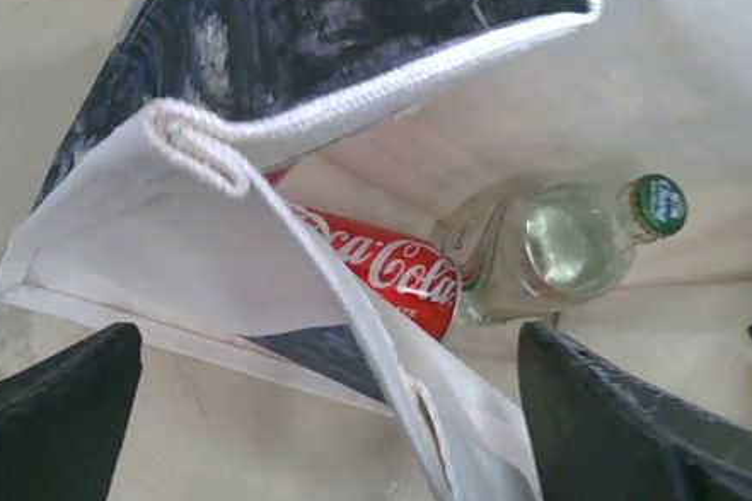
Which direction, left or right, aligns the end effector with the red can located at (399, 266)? right
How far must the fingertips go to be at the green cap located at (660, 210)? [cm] 18.9 cm
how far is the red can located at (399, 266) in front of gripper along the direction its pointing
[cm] 13.0 cm
